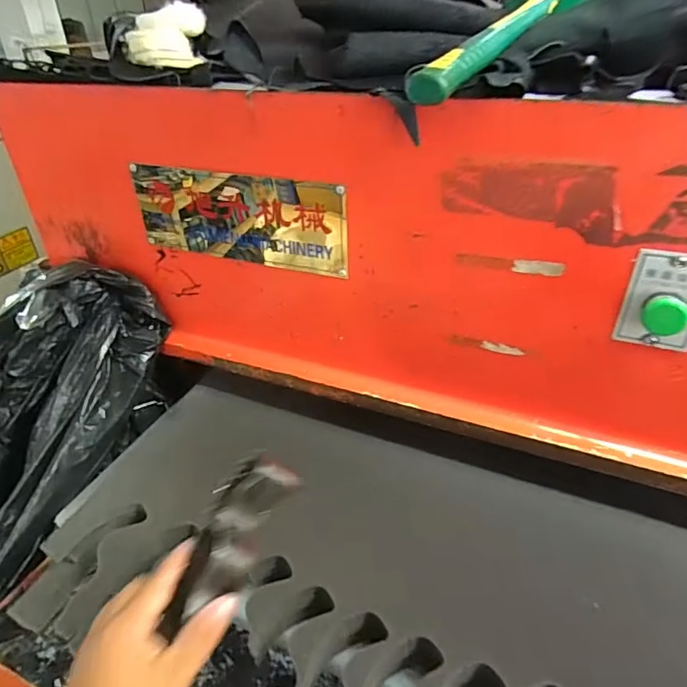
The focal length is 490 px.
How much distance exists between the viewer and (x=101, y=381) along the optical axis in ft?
2.084

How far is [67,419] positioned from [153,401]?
0.415 feet

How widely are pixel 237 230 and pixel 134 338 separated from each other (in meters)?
0.222

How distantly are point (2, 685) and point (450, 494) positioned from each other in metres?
0.511

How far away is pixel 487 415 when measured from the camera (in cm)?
55.4

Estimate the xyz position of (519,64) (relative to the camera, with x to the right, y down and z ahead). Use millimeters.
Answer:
(146, -231, 401)

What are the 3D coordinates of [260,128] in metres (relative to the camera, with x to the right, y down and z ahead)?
(-0.081, -0.209, 0.470)

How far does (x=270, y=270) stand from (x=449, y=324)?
8.64 inches

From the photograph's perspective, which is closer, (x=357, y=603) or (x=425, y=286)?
(x=425, y=286)

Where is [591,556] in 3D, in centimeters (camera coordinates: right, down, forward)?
(27.0, 23.2, 54.7)

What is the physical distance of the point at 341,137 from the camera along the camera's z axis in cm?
45.0

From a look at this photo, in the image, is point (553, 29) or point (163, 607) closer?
point (163, 607)

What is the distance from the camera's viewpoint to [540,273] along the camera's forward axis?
45.2cm

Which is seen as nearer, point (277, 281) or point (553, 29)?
point (553, 29)

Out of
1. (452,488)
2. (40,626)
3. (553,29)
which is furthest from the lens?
(452,488)

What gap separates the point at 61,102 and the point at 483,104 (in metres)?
0.479

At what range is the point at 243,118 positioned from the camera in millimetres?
470

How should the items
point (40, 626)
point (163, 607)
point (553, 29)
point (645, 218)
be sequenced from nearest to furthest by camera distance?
point (163, 607) < point (645, 218) < point (553, 29) < point (40, 626)

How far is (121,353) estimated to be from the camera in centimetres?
64.9

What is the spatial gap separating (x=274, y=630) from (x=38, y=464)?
0.369 meters

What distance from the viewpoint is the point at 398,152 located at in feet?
1.433

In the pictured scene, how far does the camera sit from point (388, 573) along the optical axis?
2.092 feet

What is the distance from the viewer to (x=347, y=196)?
0.484m
